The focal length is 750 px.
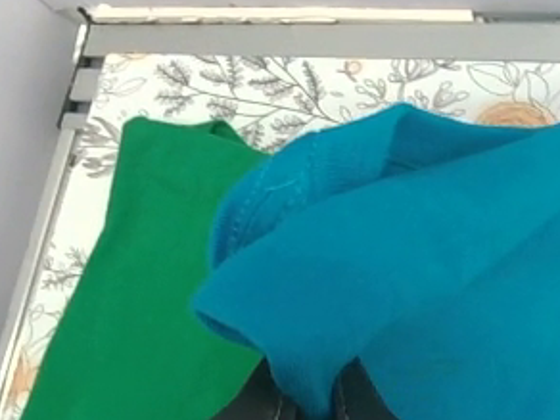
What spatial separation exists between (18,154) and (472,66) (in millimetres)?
267

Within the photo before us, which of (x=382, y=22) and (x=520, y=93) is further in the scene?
(x=382, y=22)

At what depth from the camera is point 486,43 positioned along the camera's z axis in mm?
361

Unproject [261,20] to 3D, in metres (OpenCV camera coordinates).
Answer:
(-0.009, -0.103, 0.422)

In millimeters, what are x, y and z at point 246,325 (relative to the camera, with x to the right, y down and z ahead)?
(-6, 19, 126)

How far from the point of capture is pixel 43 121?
1.539ft

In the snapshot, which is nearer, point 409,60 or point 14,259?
point 409,60

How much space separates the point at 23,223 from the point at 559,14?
0.321 m

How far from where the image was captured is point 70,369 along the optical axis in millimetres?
361

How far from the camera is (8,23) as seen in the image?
448mm

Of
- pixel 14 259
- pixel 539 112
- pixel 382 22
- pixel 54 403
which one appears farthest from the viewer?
pixel 14 259

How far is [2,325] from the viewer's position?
1.470 ft

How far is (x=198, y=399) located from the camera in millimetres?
328

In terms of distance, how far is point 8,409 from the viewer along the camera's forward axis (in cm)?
39.3

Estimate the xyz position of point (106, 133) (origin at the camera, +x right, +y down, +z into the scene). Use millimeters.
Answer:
(-96, -42, 427)

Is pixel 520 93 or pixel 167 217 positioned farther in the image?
pixel 167 217

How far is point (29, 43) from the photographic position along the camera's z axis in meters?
0.464

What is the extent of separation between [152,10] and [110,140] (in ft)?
0.280

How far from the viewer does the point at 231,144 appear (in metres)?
0.369

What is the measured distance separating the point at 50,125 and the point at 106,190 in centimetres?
8.6

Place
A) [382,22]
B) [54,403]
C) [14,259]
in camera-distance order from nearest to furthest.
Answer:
[54,403] < [382,22] < [14,259]

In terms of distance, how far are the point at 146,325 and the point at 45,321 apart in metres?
0.080

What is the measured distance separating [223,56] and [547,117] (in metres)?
0.174
